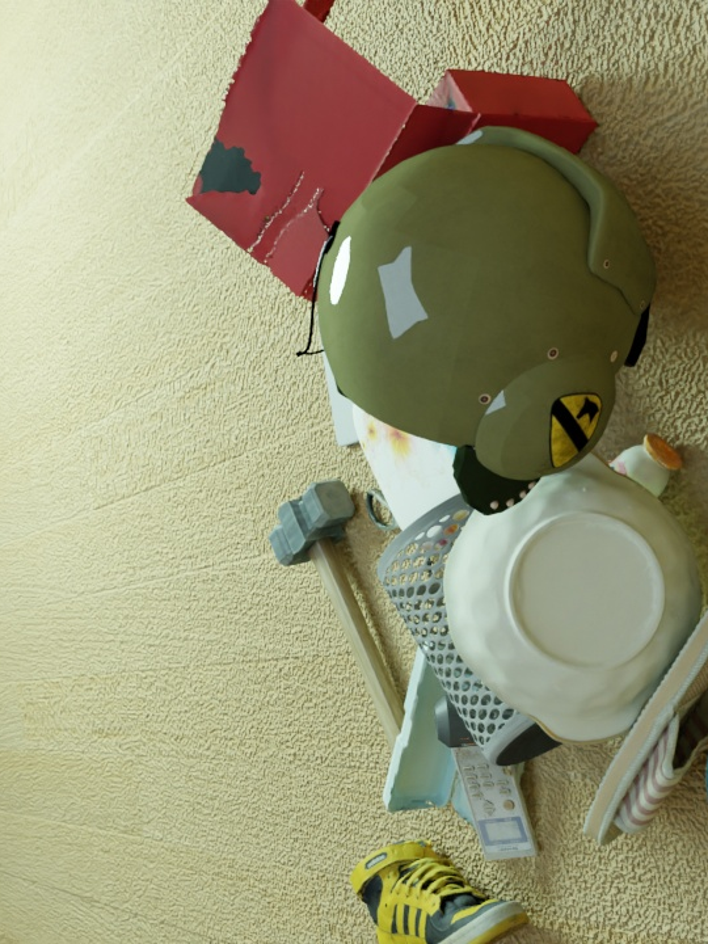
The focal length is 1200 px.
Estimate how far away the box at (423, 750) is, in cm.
110.6
